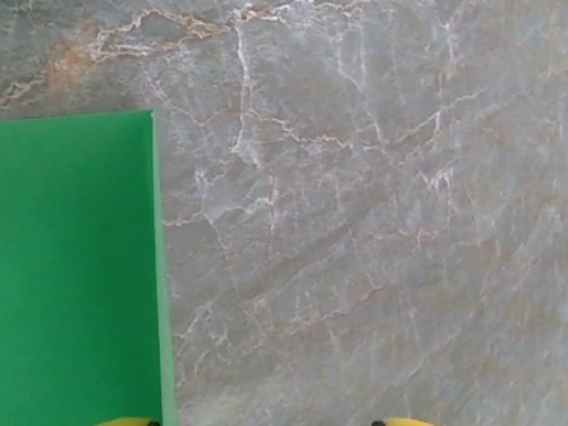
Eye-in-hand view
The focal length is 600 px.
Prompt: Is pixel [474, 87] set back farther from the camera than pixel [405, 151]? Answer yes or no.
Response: yes

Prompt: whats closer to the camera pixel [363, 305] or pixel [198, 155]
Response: pixel [198, 155]

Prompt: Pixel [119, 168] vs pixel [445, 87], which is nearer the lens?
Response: pixel [119, 168]

